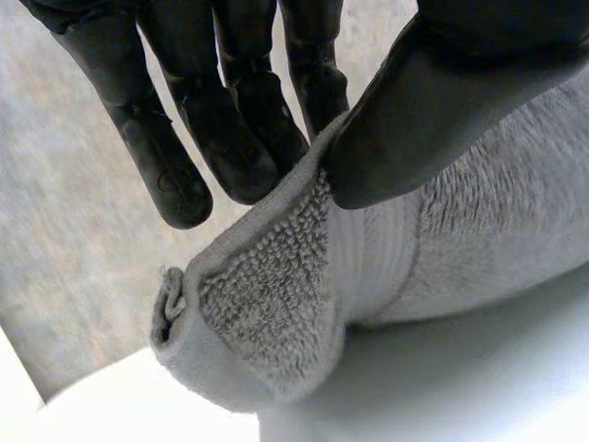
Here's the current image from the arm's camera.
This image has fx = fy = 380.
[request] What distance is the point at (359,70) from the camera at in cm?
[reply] 67.4
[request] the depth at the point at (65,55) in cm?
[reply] 53.8
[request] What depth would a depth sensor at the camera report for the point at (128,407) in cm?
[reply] 43.5
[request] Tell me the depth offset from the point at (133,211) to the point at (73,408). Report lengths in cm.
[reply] -9.1
